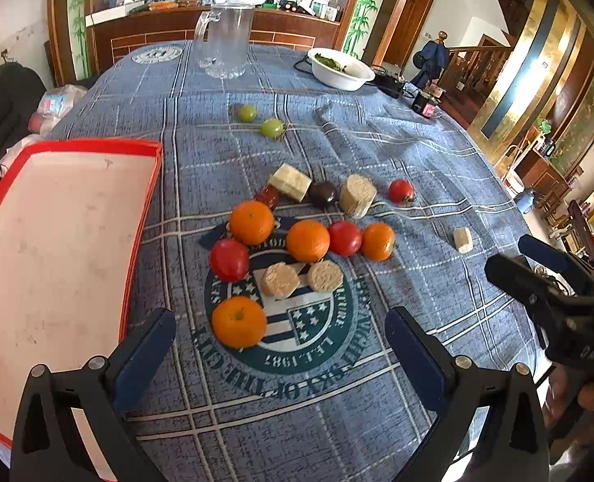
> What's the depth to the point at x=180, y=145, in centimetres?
24.0 centimetres.
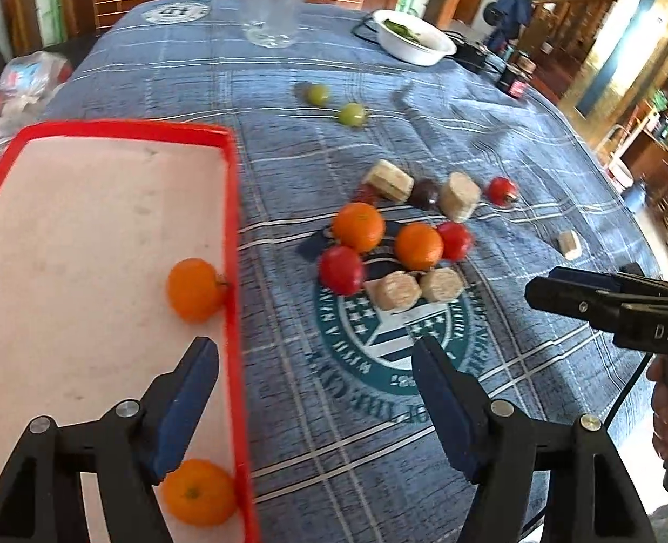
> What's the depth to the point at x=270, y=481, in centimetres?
14.9 centimetres.
